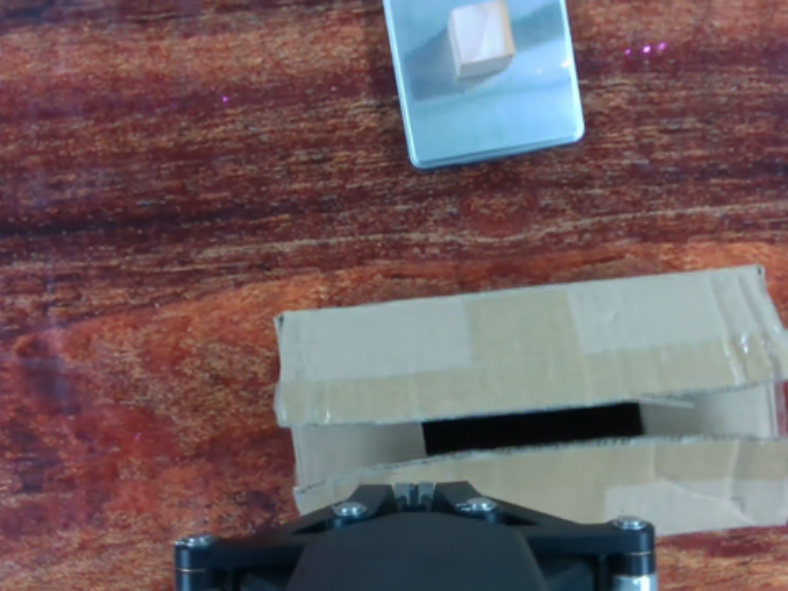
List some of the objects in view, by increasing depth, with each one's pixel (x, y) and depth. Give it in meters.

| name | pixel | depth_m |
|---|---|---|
| small wooden cube | [481, 41] | 0.406 |
| silver metal tray | [534, 104] | 0.442 |

